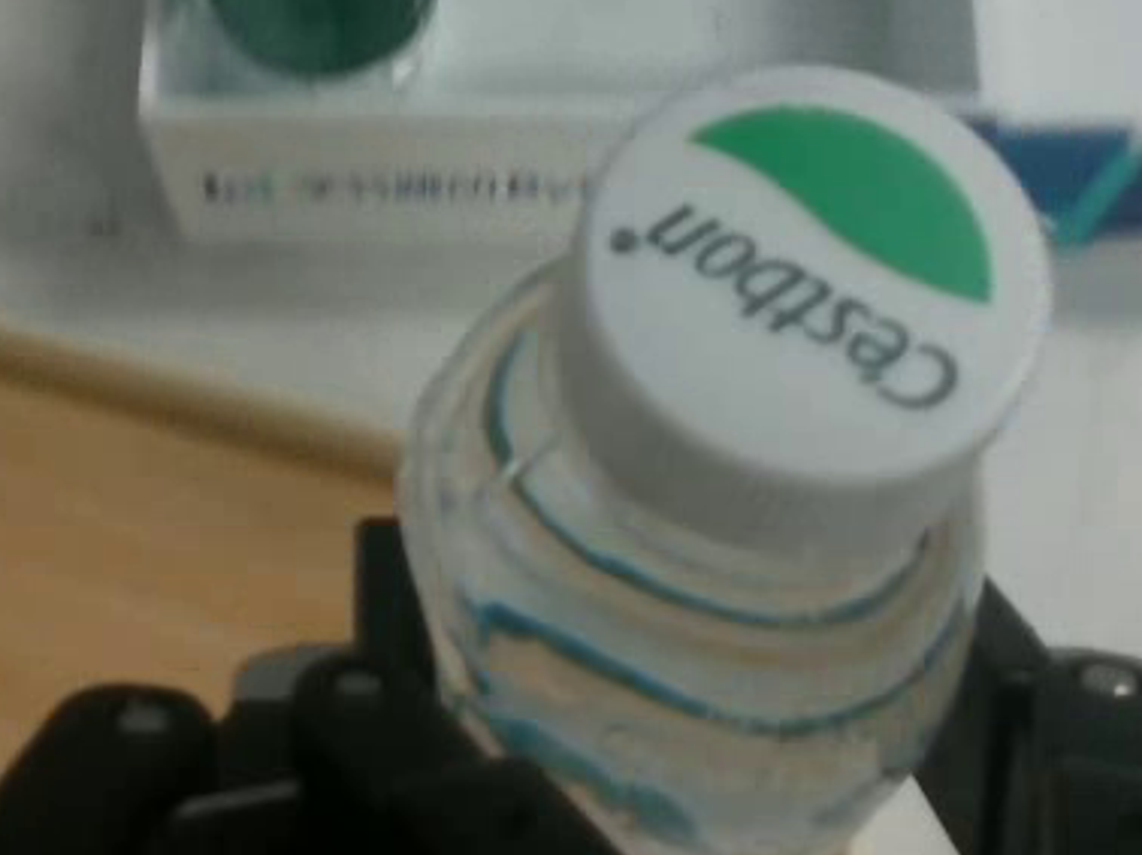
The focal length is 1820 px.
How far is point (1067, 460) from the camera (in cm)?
45.3
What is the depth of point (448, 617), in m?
0.154
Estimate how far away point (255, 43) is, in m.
0.458
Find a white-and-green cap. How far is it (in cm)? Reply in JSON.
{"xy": [799, 315], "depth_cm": 12.0}
